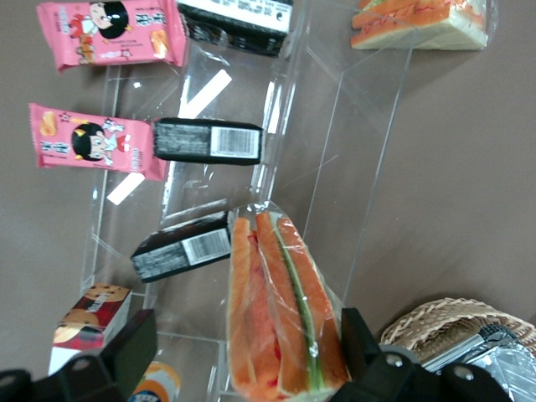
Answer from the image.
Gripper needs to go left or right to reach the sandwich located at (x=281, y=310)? I'd say right.
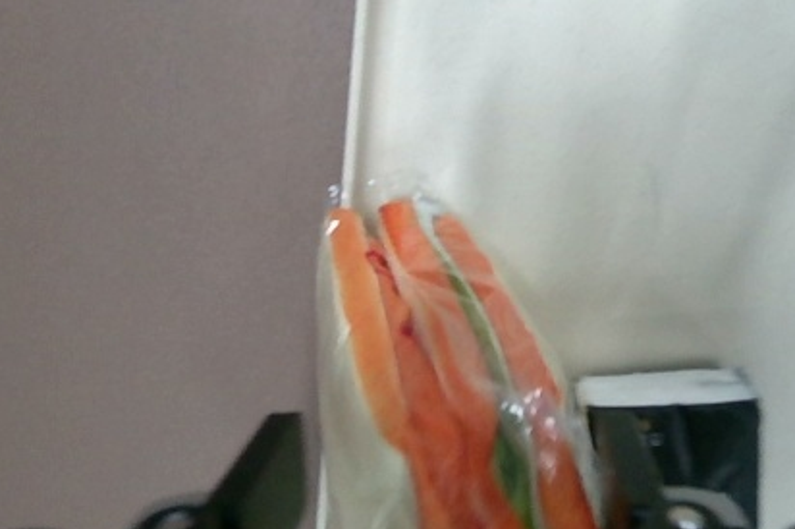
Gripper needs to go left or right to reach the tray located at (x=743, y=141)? I'd say right.
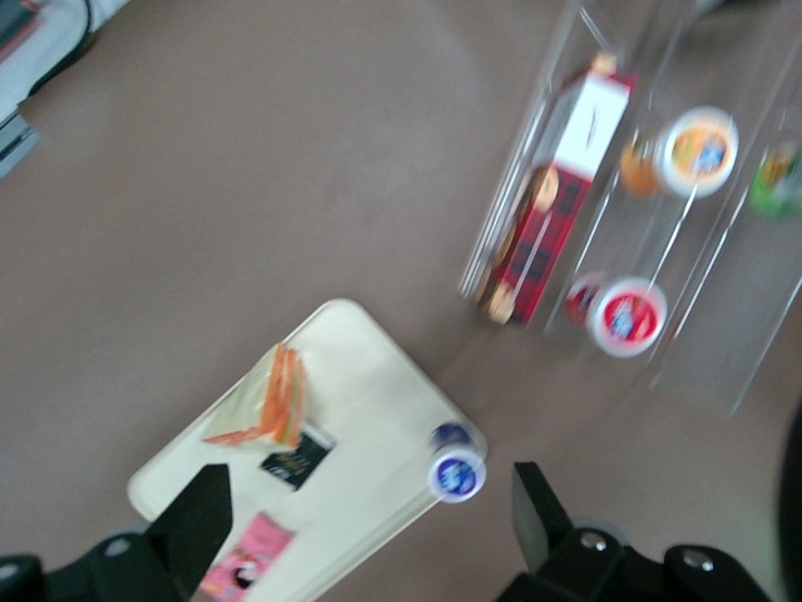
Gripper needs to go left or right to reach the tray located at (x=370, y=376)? I'd say left.
